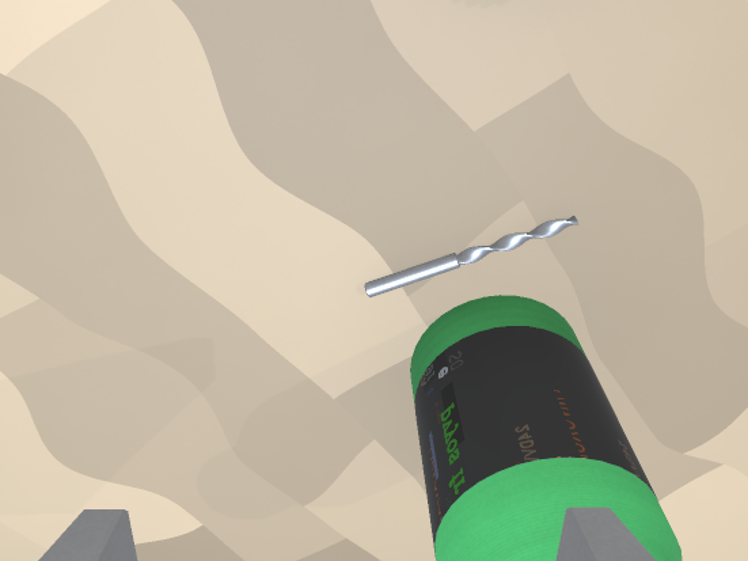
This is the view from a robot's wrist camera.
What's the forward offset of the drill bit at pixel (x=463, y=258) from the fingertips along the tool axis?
Along the tool axis, the drill bit at pixel (x=463, y=258) sits beyond the tool tip by 0.095 m.

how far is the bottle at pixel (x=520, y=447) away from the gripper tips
The bottle at pixel (x=520, y=447) lies roughly 0.058 m from the fingertips.

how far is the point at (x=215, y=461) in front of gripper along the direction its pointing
The approach depth from the fingertips to the point at (x=215, y=461) is about 0.100 m.

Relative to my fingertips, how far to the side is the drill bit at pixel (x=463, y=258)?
Lining my fingers up with the drill bit at pixel (x=463, y=258) takes a sideways move of 0.030 m to the right.

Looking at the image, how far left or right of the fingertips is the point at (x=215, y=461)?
For the fingers to line up with the point at (x=215, y=461), the hand should shift 0.043 m to the left.

